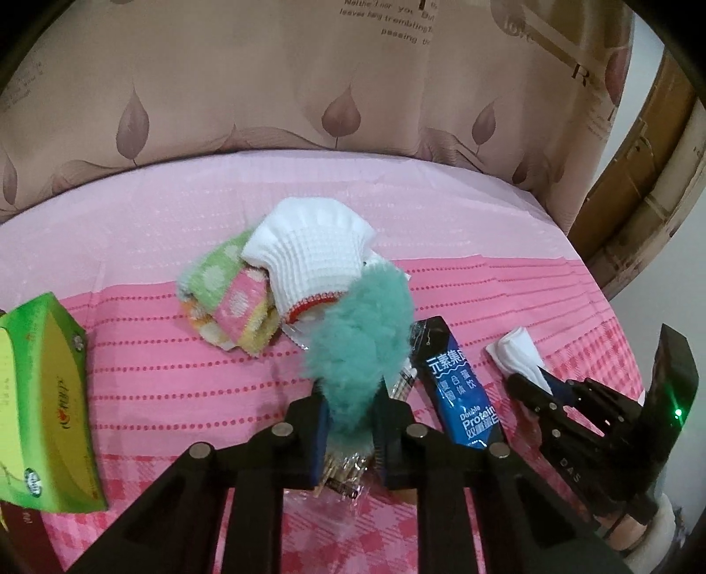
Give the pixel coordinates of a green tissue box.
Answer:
[40, 397]

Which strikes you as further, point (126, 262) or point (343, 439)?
point (126, 262)

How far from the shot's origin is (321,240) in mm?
160

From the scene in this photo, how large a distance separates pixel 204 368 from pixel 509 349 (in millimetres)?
230

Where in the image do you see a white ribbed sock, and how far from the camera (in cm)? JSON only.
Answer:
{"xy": [308, 255], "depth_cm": 15.4}

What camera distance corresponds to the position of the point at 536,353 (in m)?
0.195

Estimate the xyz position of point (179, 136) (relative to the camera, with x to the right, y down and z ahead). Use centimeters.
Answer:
(-21.0, -20.9, 24.1)

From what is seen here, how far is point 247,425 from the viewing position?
143 millimetres

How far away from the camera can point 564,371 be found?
22.0 cm

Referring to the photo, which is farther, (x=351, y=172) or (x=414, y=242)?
(x=351, y=172)

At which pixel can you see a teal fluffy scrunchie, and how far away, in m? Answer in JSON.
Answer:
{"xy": [362, 335], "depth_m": 0.118}

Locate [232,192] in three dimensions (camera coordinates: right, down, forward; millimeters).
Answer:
(-123, -118, 252)

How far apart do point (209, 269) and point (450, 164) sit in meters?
0.437

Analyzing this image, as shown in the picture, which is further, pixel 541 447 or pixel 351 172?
pixel 351 172

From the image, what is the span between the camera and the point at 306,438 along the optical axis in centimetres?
7.7

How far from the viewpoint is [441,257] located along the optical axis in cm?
26.6

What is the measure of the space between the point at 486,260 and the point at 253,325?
10.21 inches

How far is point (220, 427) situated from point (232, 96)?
33.8 centimetres

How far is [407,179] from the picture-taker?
338mm

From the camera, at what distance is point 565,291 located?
0.993 ft
